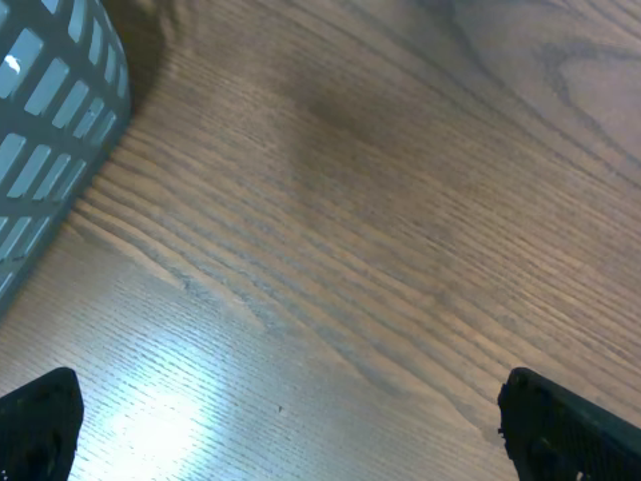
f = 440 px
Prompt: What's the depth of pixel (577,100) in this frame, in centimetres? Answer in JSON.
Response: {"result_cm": 31.0}

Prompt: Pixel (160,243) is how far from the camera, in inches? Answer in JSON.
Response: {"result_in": 11.1}

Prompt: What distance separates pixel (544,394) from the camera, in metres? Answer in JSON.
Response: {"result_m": 0.083}

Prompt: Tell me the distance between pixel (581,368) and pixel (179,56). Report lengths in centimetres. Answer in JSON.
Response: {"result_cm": 34.5}

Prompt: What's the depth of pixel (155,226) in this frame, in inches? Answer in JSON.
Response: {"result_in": 11.1}

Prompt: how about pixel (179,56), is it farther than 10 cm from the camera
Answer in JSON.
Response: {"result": true}

